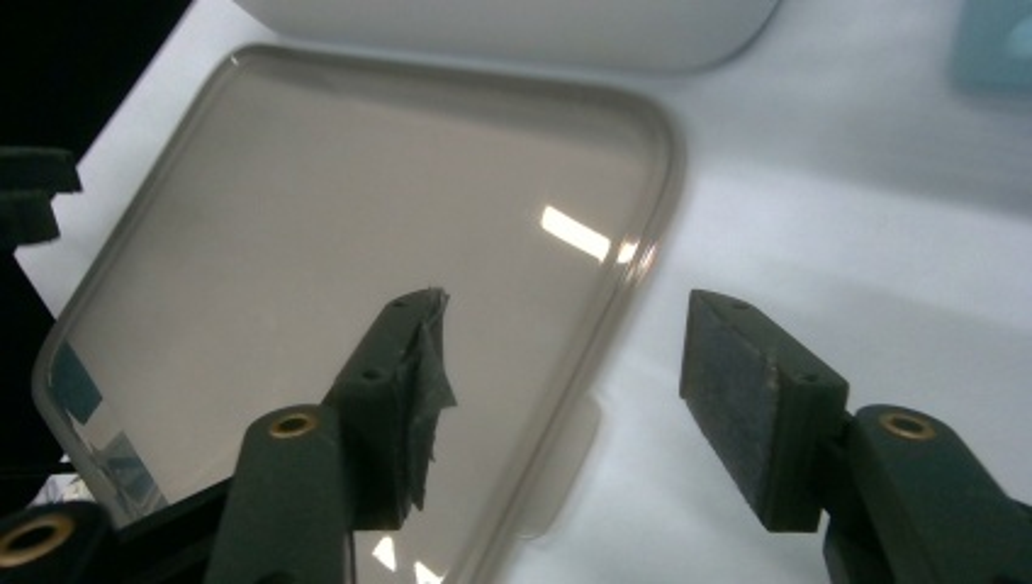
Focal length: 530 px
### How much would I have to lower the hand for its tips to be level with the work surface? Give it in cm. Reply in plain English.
The tips are 4.8 centimetres up.

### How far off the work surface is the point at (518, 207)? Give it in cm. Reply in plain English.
Its height is 0.0 centimetres.

